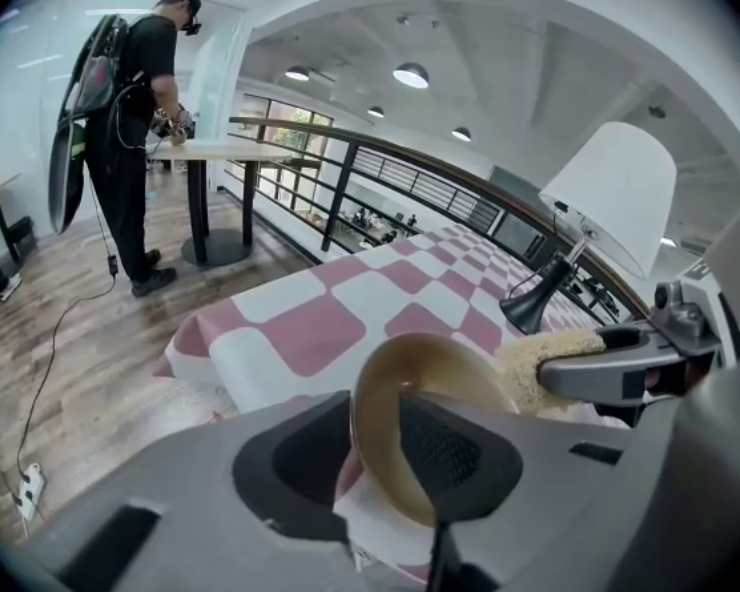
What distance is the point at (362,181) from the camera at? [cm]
710.6 cm.
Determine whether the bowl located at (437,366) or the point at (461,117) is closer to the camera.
The bowl located at (437,366).
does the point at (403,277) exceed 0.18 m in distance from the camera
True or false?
True.
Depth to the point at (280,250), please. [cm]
157.4 cm.
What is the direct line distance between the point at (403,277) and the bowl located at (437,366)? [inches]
7.2 in.
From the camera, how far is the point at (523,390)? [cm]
12.5 cm.
